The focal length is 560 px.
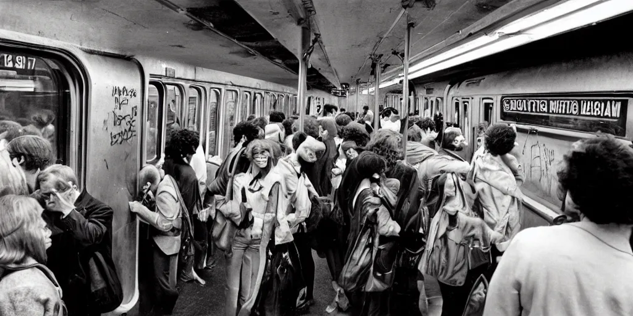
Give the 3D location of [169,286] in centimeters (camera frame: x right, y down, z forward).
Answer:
(-122, 106, 459)

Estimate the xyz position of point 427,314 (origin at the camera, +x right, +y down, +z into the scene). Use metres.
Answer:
(0.84, 1.19, 4.22)

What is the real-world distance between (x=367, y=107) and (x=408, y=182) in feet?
38.2

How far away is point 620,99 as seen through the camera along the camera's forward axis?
136 inches

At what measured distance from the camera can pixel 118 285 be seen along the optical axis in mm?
3334

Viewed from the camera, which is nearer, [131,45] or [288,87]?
[131,45]

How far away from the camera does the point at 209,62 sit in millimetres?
6773

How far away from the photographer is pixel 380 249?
3.84 metres

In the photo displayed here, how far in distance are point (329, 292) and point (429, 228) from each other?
1975 mm

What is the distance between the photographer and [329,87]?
2323 cm

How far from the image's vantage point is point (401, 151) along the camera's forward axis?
4.22 m

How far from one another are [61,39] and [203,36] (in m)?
1.74

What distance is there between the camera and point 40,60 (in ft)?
10.5

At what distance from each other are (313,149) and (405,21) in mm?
1713

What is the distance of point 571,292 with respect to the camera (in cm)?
162

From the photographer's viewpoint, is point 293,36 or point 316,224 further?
point 293,36

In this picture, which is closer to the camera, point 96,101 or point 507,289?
point 507,289

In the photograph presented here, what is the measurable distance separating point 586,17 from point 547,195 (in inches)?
64.0

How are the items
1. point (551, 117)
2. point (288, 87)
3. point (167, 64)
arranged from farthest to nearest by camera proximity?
1. point (288, 87)
2. point (167, 64)
3. point (551, 117)

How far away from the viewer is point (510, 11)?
4652mm

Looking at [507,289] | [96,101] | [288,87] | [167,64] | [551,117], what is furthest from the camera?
[288,87]

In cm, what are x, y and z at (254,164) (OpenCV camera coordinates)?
(-44, 5, 394)

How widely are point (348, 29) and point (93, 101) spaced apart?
3669 mm
